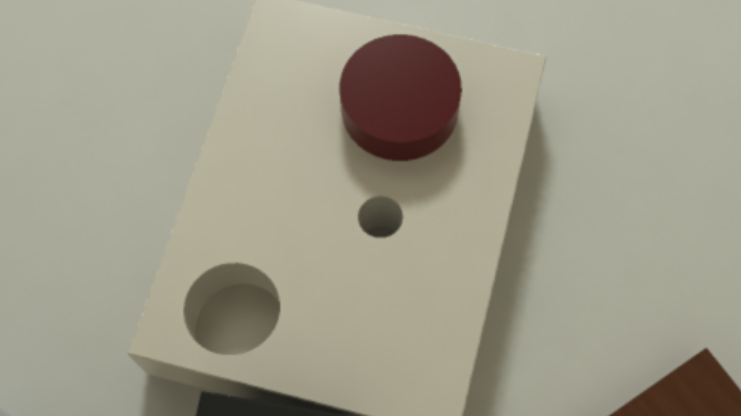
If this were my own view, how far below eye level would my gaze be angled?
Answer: 67 deg
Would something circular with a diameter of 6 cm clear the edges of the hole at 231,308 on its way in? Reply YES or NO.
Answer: NO
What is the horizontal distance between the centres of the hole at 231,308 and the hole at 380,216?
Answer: 6 cm
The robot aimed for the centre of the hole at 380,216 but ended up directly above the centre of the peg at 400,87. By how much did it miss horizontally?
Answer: 4 cm
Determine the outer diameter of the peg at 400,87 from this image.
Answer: 4 cm
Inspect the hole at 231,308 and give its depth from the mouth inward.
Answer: 2 cm
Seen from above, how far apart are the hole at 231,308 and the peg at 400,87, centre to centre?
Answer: 9 cm
